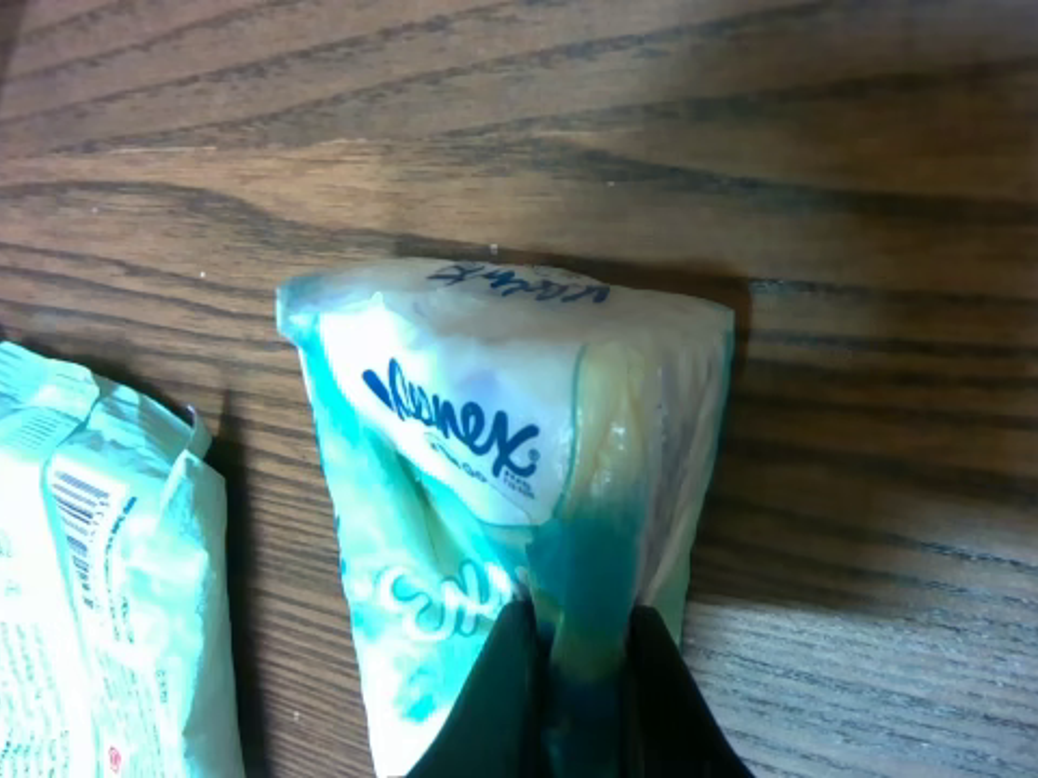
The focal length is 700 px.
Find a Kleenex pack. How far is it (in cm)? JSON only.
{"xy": [515, 385], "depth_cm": 6.6}
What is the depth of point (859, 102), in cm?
7.3
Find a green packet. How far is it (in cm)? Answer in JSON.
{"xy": [70, 487], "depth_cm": 11.9}
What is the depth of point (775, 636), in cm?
9.9
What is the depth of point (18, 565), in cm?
13.3
